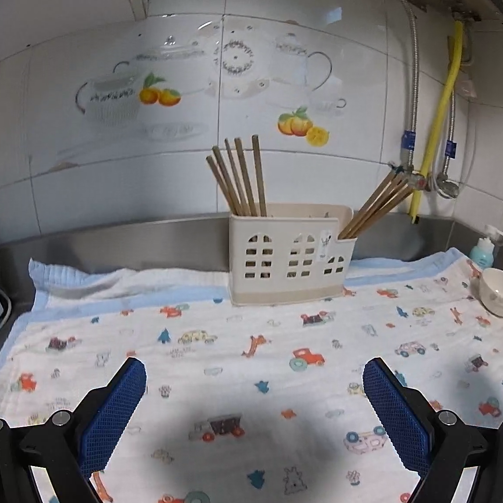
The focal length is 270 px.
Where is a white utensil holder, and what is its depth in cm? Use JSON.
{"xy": [287, 256], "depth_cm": 37.8}
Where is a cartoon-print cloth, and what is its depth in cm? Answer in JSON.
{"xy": [255, 454], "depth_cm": 21.5}
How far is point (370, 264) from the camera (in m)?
0.546
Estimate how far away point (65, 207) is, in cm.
36.3
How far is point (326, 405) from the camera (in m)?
0.264
